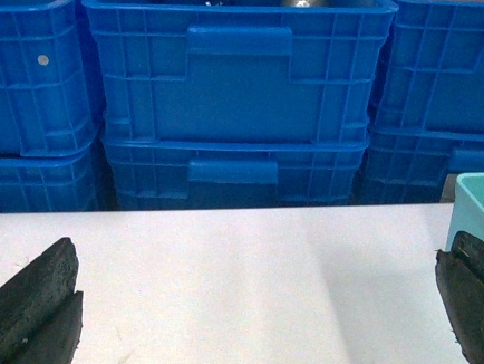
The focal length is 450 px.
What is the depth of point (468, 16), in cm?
48.0
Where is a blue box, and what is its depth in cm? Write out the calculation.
Pixel: (260, 72)
Opposite edges: (97, 42), (380, 46)
Size in the image = √((380 - 97)² + (46 - 42)²) = 283 px
Physical size ≈ 29.2 cm
Depth = focal length · physical size / size in the image = 450 · 29.2 / 283 = 46.4 cm
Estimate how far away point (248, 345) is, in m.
0.360
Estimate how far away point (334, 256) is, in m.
0.446
